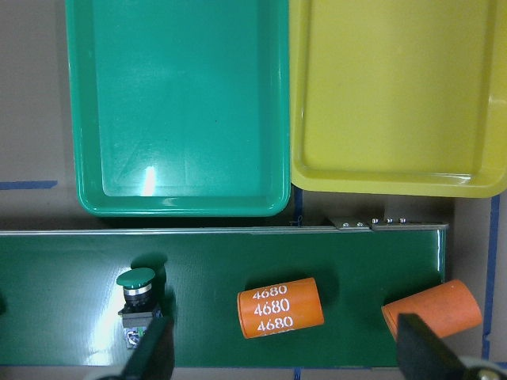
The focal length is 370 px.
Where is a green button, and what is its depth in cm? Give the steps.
Pixel: (135, 279)
Opposite edges: (117, 283), (154, 274)
Apparent size = sqrt((154 - 117)^2 + (283 - 274)^2) = 38 px
Real size ≈ 3.7 cm
Distance from the camera = focal length * real size / apparent size = 370 * 3.7 / 38 = 36.0 cm
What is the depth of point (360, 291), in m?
0.389
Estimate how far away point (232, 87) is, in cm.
43.3
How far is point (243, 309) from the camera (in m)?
0.369
